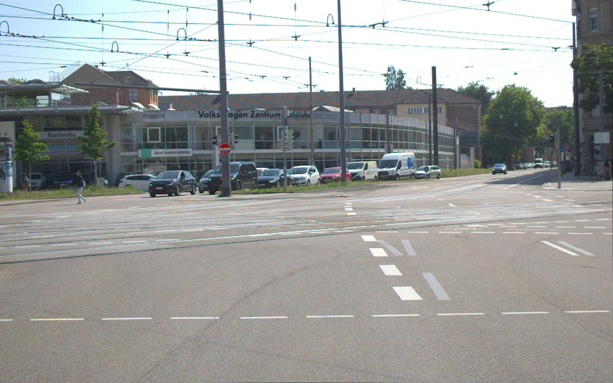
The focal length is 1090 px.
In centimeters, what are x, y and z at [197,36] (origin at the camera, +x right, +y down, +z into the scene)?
(-318, -445, 3238)

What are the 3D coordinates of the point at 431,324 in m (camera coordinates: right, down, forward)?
(1.27, 1.37, 10.98)

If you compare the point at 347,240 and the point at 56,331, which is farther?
the point at 347,240

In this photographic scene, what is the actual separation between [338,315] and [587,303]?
313 cm

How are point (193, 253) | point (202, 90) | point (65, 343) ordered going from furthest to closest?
point (202, 90), point (193, 253), point (65, 343)

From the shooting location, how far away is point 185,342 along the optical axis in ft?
32.3

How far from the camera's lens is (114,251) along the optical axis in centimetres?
1984

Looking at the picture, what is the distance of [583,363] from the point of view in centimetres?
863

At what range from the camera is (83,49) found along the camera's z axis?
34.6 metres

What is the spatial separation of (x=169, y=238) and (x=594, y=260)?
9332 millimetres

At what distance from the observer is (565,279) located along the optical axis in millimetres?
15198

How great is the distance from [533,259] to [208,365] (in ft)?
35.3

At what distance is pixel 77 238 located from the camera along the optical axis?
2387 cm

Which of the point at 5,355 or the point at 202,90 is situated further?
the point at 202,90

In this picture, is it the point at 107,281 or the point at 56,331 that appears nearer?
the point at 56,331

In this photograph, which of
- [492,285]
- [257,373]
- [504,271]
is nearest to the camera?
[257,373]

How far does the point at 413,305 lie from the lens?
12.6 meters

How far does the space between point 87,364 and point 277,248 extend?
458 inches

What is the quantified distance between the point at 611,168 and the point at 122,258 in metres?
61.8

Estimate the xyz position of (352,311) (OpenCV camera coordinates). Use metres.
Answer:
(0.52, 1.35, 11.97)

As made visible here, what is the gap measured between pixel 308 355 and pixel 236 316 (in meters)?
2.45

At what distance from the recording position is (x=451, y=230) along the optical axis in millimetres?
24511

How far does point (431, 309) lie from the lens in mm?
12237
